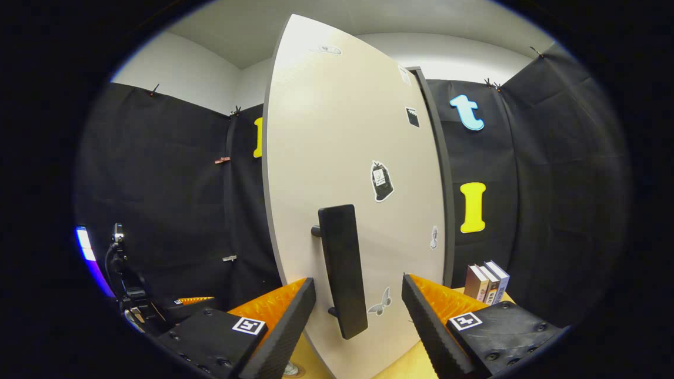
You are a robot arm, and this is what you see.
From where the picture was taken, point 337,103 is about 169 mm away.
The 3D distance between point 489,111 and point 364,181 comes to 1014 mm.
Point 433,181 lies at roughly 290 mm from the camera.
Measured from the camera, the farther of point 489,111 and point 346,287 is point 489,111.
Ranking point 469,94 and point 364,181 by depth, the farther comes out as point 469,94.
